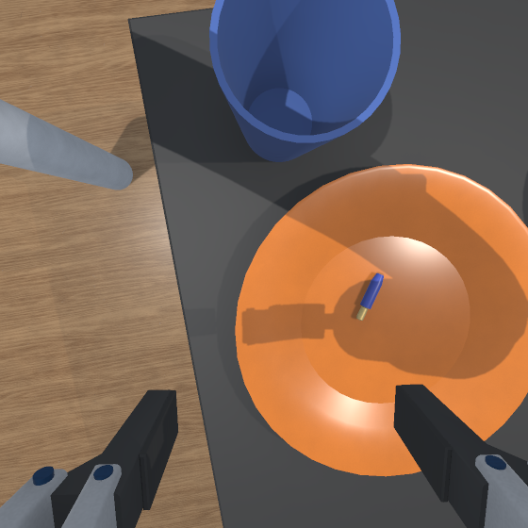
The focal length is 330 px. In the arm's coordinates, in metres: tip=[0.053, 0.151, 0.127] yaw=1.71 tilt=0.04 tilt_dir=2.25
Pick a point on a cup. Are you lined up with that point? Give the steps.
Cup: at (303, 68)
Spot straight below the gripper: (267, 320)
Error right in the picture ~ 0.021 m
Error up in the picture ~ 0.167 m
Picture right, in the arm's axes = (cos(yaw), sin(yaw)) = (cos(1.71), sin(1.71)) = (-0.139, 0.990)
Picture up, in the arm's axes = (-sin(yaw), cos(yaw)) = (-0.990, -0.139)
Move = error right * picture right + error up * picture up = 0.021 * (-0.139, 0.990) + 0.167 * (-0.990, -0.139) = (-0.168, -0.002) m
Target = tip + move = (0.053, 0.151) + (-0.168, -0.002) = (-0.115, 0.149) m
Distance to move = sqrt((-0.168)**2 + (-0.002)**2) = 0.168 m
Lined up (within 0.02 m)? 0.168 >= 0.02, so no
